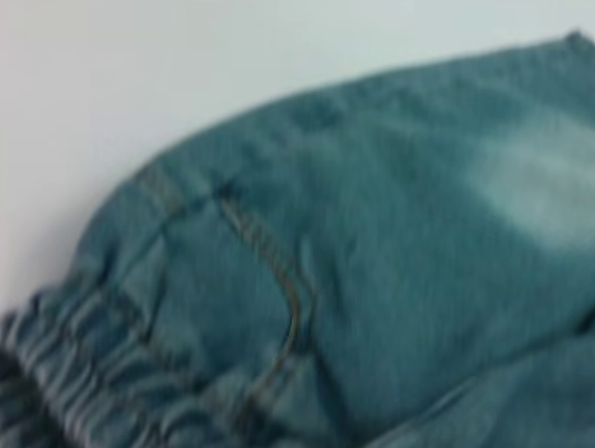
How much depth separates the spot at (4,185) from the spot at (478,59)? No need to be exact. Roughly 20 cm.
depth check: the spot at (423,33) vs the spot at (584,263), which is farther The spot at (423,33).
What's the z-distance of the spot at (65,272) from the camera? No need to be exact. Roughly 29 cm.
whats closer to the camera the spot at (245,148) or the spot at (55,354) The spot at (55,354).
